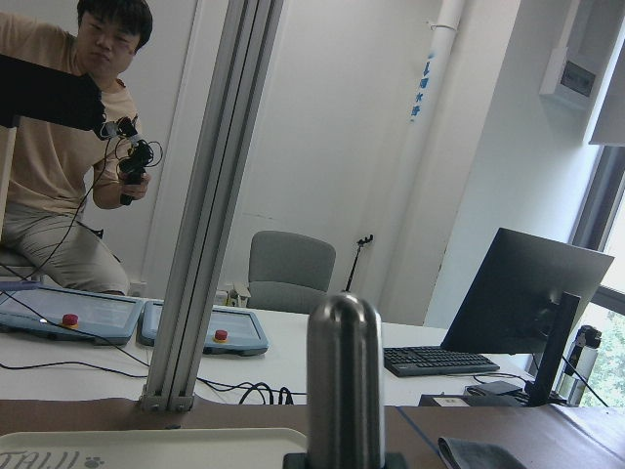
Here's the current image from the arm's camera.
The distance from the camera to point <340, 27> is 8.5 feet.
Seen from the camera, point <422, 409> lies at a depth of 2.7 feet.
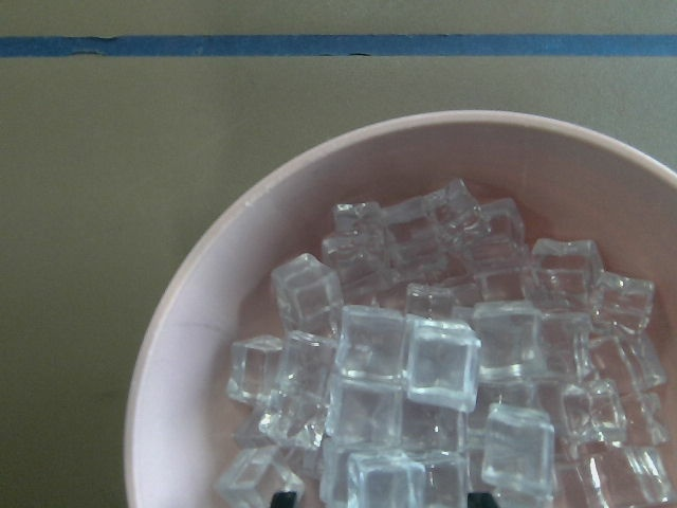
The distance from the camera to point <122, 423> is 0.8 feet.
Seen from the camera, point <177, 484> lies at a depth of 0.5 feet.
